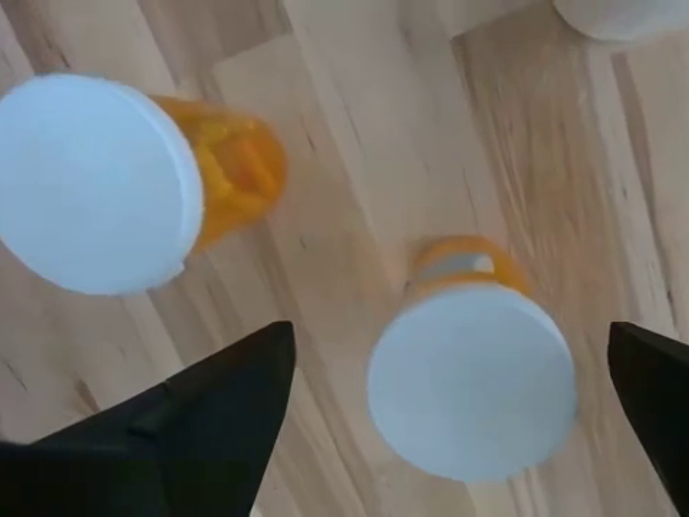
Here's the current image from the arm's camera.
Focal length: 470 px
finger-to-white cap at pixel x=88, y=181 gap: 0.08 meters
